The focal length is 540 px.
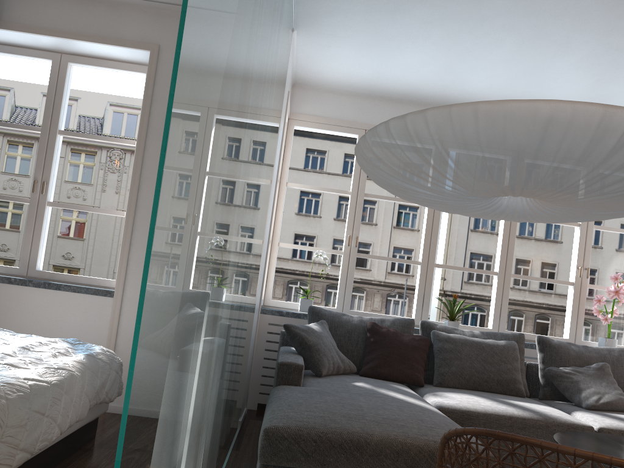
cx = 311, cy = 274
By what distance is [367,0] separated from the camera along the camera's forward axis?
10.9ft

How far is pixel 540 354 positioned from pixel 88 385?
3217 mm

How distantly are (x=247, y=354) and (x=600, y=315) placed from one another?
124 inches

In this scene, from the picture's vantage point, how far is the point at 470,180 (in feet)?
6.82

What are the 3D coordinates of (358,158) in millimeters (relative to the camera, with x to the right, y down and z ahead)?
(209, -520, 2418)

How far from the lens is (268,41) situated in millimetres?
2201

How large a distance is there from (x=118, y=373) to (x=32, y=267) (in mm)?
1489

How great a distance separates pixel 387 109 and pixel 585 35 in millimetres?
1740

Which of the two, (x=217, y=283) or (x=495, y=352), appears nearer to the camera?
(x=217, y=283)

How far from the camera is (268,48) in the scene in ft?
7.34

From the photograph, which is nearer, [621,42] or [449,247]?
[621,42]

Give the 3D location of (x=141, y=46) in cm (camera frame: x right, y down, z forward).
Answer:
(-118, -158, 373)

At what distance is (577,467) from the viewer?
3.20 ft

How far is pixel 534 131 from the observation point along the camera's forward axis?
5.70ft

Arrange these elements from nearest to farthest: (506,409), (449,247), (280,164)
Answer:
1. (506,409)
2. (280,164)
3. (449,247)

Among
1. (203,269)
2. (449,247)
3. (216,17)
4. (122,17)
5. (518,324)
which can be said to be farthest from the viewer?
(449,247)

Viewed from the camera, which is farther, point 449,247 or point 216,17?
point 449,247

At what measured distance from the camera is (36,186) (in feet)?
12.8

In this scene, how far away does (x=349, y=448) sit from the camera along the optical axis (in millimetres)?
2131

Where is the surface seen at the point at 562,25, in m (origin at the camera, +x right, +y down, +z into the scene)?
(1.53, -1.52, 3.30)

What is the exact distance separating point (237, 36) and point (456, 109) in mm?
793

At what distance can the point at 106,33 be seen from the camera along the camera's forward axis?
12.3 ft

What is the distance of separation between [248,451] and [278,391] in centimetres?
55
